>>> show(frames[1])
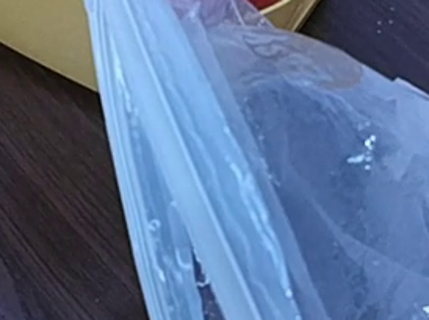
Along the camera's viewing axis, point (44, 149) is twenty-nine centimetres out.
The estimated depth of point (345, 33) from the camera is thirty-two centimetres.
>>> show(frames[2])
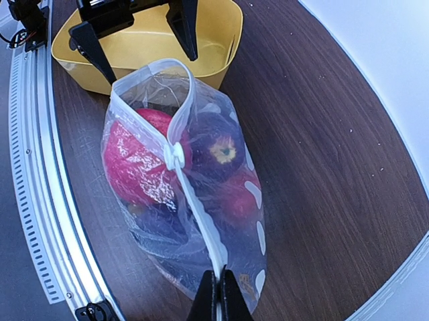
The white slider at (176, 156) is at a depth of thirteen centimetres.
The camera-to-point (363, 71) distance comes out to forty-nine centimetres.
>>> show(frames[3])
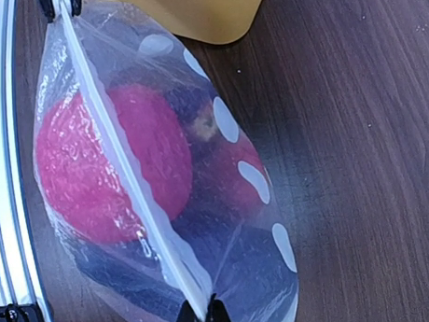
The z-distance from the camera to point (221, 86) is thirty-four centimetres.
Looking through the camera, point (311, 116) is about thirty-three centimetres away.
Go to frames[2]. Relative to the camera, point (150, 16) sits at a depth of forty-one centimetres.
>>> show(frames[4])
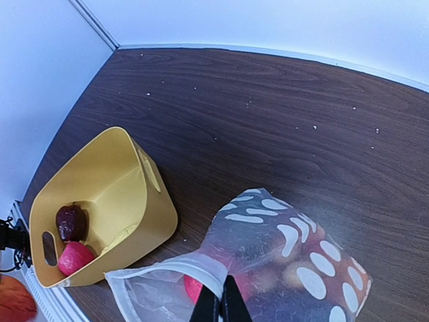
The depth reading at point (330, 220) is thirty-one centimetres.
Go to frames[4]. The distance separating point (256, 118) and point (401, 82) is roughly thirty-one centimetres.
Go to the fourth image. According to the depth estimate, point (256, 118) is forty-two centimetres from the camera.
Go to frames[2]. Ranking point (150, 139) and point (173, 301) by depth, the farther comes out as point (173, 301).
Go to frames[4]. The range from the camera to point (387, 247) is twenty-six centimetres.
